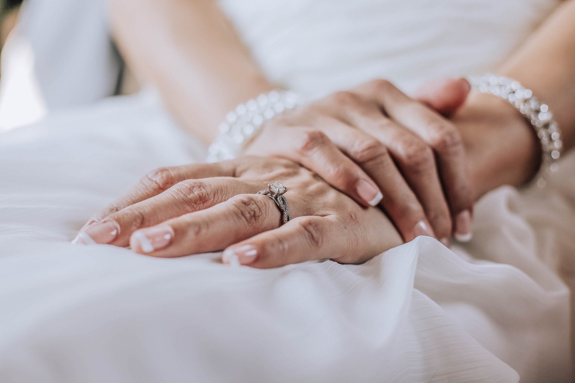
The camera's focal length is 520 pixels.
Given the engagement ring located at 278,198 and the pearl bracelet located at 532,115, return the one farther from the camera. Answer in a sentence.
Comparing how far the engagement ring located at 278,198 and the pearl bracelet located at 532,115 are from the camera, the farther is the pearl bracelet.
